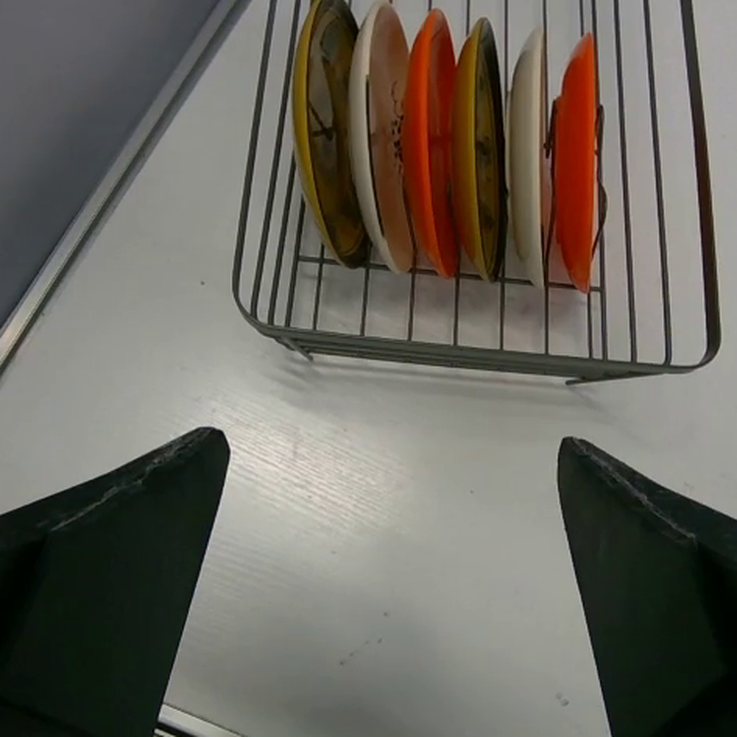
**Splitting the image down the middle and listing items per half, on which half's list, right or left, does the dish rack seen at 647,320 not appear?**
Left

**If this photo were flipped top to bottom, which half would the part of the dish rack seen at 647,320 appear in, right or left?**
Right

